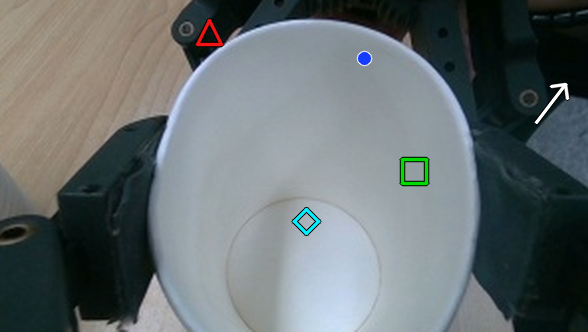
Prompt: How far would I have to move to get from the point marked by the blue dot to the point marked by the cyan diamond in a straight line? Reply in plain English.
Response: Just about 51 millimetres.

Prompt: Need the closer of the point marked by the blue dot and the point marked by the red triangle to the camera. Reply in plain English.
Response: Closer: the point marked by the blue dot

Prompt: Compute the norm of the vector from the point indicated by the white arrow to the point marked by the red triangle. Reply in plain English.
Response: Approximately 309 millimetres.

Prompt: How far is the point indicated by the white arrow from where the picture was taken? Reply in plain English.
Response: Maybe 336 millimetres.

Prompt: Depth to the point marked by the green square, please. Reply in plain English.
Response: Around 100 millimetres.

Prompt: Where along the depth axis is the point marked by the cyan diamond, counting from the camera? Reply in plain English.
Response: The point marked by the cyan diamond sits about 127 millimetres away.

